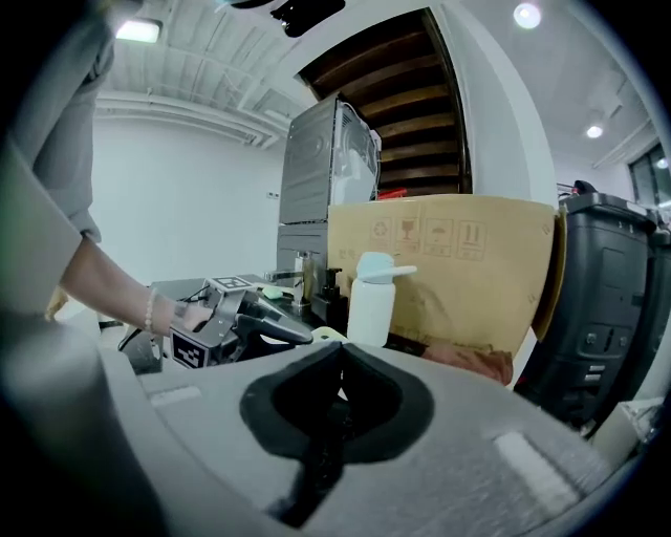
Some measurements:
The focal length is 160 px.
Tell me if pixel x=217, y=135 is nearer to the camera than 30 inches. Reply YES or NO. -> NO
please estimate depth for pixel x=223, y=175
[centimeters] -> ~192.3 centimeters
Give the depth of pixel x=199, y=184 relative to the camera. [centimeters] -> ~169.6 centimeters
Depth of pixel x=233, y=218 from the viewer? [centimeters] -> ~218.2 centimeters
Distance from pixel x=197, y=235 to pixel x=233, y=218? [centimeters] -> ~59.8 centimeters
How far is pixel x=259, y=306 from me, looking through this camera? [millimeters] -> ~237 millimeters
